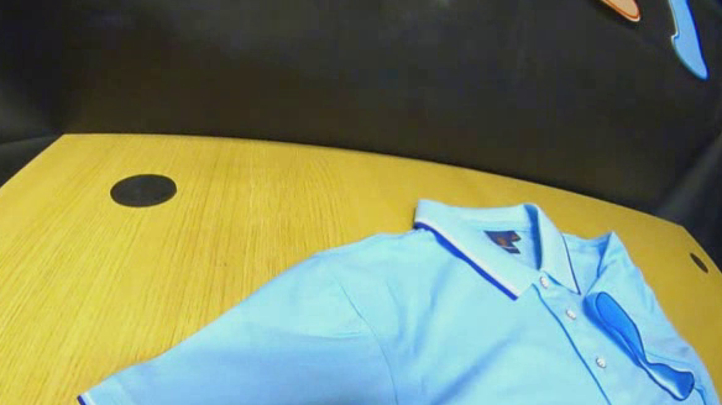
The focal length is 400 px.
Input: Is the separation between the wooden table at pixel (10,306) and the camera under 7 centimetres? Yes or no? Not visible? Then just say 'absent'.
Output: no
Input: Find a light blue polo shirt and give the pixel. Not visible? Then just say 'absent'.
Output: (469,356)
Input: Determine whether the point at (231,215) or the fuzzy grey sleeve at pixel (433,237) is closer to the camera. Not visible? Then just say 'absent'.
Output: absent
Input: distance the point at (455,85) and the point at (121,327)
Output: roughly 41.3 centimetres
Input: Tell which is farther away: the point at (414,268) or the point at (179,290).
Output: the point at (414,268)
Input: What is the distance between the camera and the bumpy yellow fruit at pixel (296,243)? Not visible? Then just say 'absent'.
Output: absent
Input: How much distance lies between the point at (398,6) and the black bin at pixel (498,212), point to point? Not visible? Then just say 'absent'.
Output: absent
